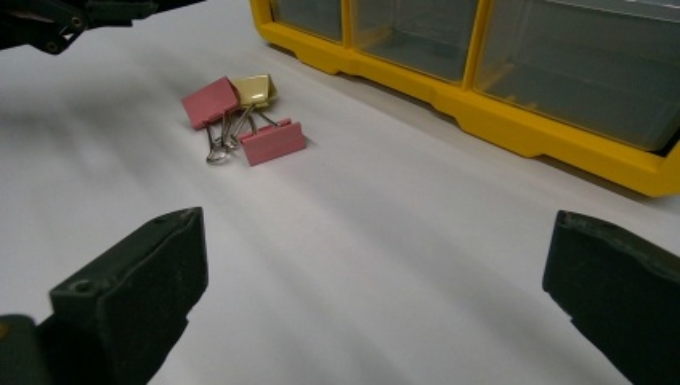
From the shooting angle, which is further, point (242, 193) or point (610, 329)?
point (242, 193)

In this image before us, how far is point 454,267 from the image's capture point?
17.3cm

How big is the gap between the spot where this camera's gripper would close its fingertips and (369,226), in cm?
8.5

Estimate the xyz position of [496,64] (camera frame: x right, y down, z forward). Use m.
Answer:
(0.102, -0.083, 0.224)

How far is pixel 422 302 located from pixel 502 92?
0.154m

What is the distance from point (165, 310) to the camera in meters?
0.068

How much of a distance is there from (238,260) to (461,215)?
12.6 centimetres

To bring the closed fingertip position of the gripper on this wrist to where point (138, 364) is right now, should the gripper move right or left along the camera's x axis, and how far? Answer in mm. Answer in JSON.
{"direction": "left", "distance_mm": 44}

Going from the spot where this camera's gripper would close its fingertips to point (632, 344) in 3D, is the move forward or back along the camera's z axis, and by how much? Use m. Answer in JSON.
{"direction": "back", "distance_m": 0.041}

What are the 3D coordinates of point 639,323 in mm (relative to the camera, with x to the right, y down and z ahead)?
(60, 26, 70)

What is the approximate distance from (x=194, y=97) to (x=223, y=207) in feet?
0.361

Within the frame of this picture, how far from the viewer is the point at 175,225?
0.074 meters

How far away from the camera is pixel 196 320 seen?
163mm

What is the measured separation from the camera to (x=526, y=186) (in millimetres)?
210

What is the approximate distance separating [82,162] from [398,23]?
10.24 inches

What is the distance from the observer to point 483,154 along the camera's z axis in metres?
0.235

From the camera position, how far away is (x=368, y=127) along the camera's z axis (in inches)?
10.52

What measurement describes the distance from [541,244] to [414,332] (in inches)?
3.32

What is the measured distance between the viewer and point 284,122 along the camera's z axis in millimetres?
246

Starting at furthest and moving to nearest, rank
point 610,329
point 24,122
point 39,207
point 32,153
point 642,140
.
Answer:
1. point 24,122
2. point 32,153
3. point 39,207
4. point 642,140
5. point 610,329

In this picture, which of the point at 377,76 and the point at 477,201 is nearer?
the point at 477,201

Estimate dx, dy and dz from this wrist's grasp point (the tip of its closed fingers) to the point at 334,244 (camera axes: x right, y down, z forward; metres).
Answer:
(-0.011, 0.022, 0.077)

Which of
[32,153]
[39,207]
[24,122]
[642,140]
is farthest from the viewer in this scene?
[24,122]

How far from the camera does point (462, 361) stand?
0.141 m

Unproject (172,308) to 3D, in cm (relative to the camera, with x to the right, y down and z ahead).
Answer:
(-3.4, 2.4, 7.0)

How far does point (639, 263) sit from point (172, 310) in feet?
0.307

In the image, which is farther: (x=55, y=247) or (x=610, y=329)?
(x=55, y=247)
